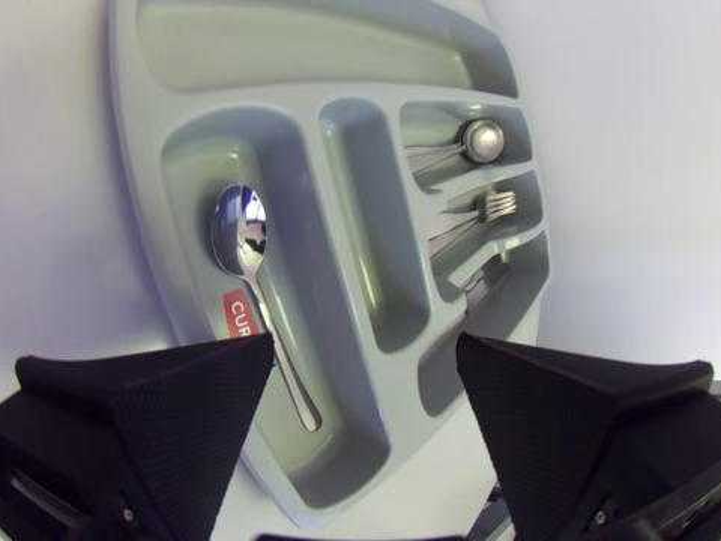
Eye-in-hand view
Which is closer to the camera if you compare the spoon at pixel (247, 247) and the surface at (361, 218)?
spoon at pixel (247, 247)
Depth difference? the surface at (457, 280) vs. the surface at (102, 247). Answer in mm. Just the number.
138
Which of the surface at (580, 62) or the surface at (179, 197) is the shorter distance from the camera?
surface at (179, 197)
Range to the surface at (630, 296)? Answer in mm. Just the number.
525
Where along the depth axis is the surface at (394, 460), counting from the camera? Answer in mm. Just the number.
169
